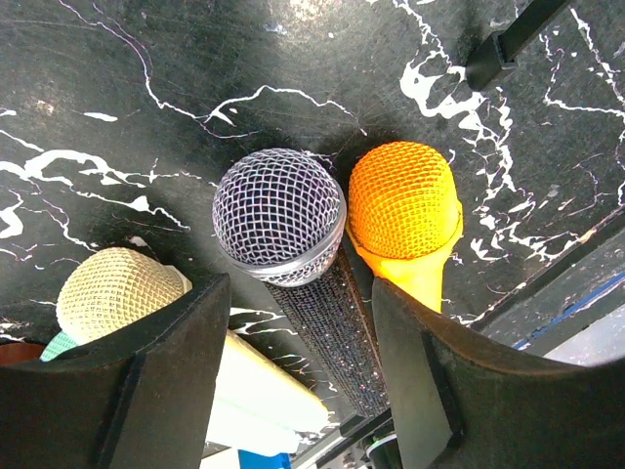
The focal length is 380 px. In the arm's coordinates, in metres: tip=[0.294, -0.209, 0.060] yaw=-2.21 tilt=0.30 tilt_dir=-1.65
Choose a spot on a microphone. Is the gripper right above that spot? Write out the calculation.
Microphone: at (404, 227)
Where the gripper would land: (300, 283)
Offset right in the image ~ 0.041 m
Offset up in the image ~ 0.020 m
Image right, in the arm's axes = (cos(yaw), sin(yaw)) = (cos(-2.21), sin(-2.21)) = (-0.597, -0.803)
Image up, in the arm's axes = (-sin(yaw), cos(yaw)) = (0.803, -0.597)
Move = offset right * image right + offset up * image up = 0.041 * (-0.597, -0.803) + 0.020 * (0.803, -0.597) = (-0.008, -0.045) m
New position = tip + move = (0.294, -0.209) + (-0.008, -0.045) = (0.286, -0.254) m
Length of the move = sqrt((-0.008)**2 + (-0.045)**2) = 0.046 m
Lined up (within 0.02 m)? 0.046 >= 0.02, so no
